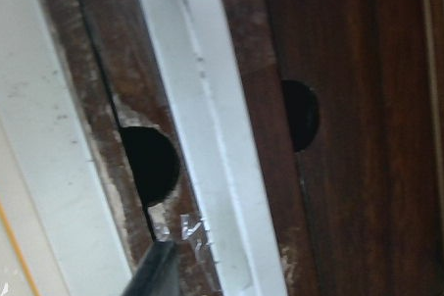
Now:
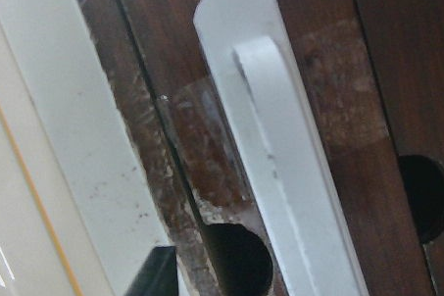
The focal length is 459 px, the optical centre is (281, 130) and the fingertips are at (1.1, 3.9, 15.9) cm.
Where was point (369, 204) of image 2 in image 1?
[258, 117]
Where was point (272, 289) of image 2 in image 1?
[179, 185]
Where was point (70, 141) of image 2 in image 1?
out of view
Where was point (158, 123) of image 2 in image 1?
[84, 30]
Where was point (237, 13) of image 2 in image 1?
out of view
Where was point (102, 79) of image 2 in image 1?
out of view
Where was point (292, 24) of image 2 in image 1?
out of view
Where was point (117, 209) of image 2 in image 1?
[36, 109]
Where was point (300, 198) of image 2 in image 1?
[222, 96]
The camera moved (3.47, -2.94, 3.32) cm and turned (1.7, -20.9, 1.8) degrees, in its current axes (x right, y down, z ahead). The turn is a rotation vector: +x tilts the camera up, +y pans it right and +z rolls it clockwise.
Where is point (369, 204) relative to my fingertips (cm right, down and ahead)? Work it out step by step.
In image 1: (258, 117)
Lens distortion: small
Corrected for the turn = (258, 117) rotated by (-1.7, 20.9, -1.8) degrees = (430, 128)
Disparity in y = 128 - 204 = -76 px
Pixels from centre = 128 - 130 = -2 px
Depth = (focal length · move down - pixels from centre · move ahead) / disparity = (459 · (-2.94) - (-2) · 3.32) / (-76) = (-1349.46 - (-6.64)) / (-76) = -1342.82 / (-76) = 17.7 cm
Right of the camera = (x - centre x) · depth / focal length = (369 - 281) · 17.7 / 459 = 3.4 cm
Down from the camera = (y - centre y) · depth / focal length = (204 - 130) · 17.7 / 459 = 2.9 cm
From the fingertips = (right, down, depth) - fingertips = (3.4, 2.9, 17.7) - (1.1, 3.9, 15.9) = (2.3, -1.0, 1.8) cm
Would closing now pinch that exact spot? no
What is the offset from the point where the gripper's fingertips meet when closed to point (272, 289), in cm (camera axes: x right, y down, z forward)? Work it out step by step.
In image 1: (179, 185)
Lens distortion: small
Corrected for the turn = (179, 185) rotated by (-1.7, 20.9, -1.8) degrees = (350, 199)
Disparity in y = 199 - 289 = -90 px
Pixels from centre = 199 - 130 = 69 px
Depth = (focal length · move down - pixels from centre · move ahead) / disparity = (459 · (-2.94) - 69 · 3.32) / (-90) = (-1349.46 - 229.08) / (-90) = -1578.54 / (-90) = 17.5 cm
Right of the camera = (x - centre x) · depth / focal length = (272 - 281) · 17.5 / 459 = -0.3 cm
Down from the camera = (y - centre y) · depth / focal length = (289 - 130) · 17.5 / 459 = 6.1 cm
From the fingertips = (right, down, depth) - fingertips = (-0.3, 6.1, 17.5) - (1.1, 3.9, 15.9) = (-1.4, 2.2, 1.6) cm
Would closing now pinch that exact spot? no
